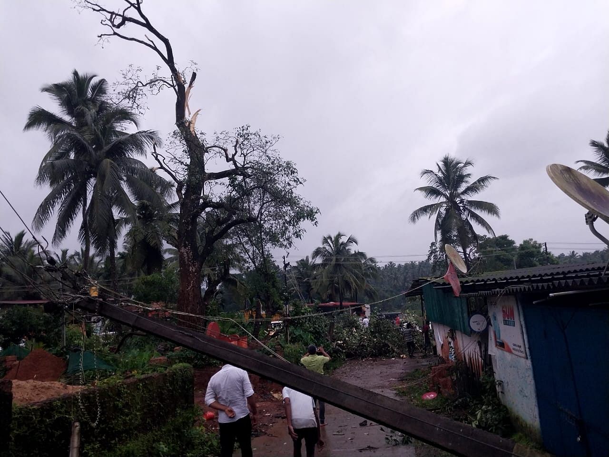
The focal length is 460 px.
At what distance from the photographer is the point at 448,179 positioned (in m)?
28.1

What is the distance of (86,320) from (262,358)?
2648 mm

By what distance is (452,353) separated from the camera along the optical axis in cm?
1397

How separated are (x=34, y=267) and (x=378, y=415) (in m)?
3.64

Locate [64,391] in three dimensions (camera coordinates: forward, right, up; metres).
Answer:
(6.32, -3.29, -2.23)

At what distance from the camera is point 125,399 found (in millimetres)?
6184

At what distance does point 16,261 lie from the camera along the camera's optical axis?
1214 inches

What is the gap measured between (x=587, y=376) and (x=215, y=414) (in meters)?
7.32

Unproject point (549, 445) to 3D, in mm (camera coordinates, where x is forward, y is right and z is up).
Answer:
(6477, 3446, -3058)

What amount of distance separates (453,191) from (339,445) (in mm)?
22060

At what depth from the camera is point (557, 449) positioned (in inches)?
248

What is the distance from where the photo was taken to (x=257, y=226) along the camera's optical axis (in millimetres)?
17719

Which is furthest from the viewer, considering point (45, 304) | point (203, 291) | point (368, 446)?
point (203, 291)

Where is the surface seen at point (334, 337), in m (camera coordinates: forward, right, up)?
(23.89, 1.54, -5.65)

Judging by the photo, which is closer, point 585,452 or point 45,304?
point 45,304

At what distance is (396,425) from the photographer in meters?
3.04

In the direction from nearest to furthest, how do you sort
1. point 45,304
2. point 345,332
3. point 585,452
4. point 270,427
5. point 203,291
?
point 45,304
point 585,452
point 270,427
point 345,332
point 203,291

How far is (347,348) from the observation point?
23.4 m

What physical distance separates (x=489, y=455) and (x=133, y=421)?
5014 mm

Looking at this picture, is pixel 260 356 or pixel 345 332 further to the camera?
pixel 345 332

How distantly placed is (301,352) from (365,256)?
2962 centimetres

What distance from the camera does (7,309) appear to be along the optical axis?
20.4 meters

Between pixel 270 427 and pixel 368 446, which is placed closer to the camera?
pixel 368 446
